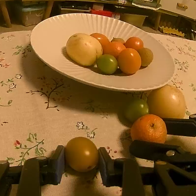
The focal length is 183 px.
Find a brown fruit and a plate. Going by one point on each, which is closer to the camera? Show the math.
Brown fruit: at (81, 153), depth ≈ 14.2 cm
Plate: at (47, 39), depth ≈ 24.2 cm
Comparison: 14.2 < 24.2
Closer: brown fruit
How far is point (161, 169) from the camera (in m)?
0.085
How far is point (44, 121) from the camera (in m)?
0.185
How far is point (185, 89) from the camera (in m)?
0.264
